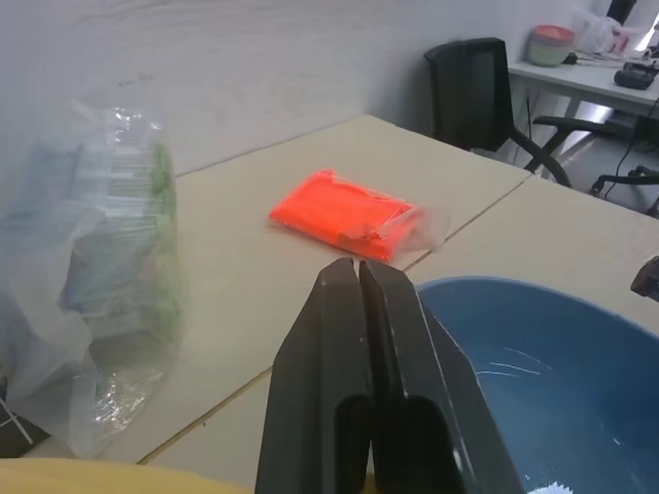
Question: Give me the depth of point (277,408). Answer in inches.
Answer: 2.4 in

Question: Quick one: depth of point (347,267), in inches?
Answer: 3.5 in

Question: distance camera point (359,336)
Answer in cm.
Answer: 6.5 cm

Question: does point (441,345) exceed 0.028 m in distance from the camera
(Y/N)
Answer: Y

